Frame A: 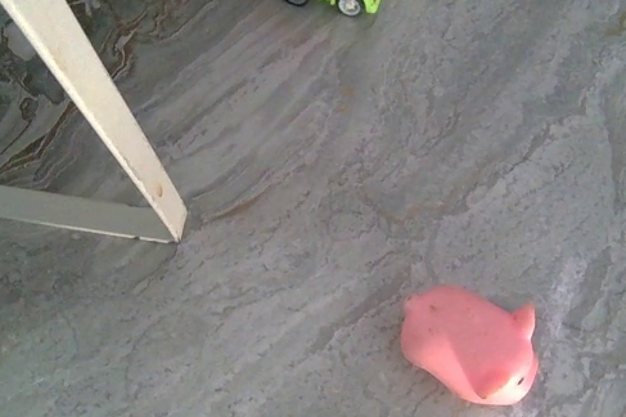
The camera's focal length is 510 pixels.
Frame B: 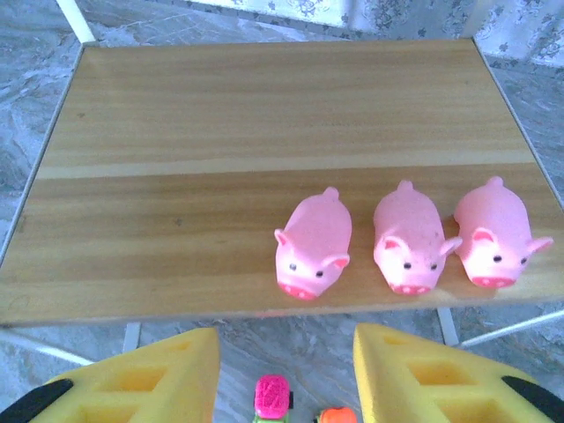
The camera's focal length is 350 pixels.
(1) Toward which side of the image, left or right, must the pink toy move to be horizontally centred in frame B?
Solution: Left
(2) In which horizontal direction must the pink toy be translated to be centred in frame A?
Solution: Left
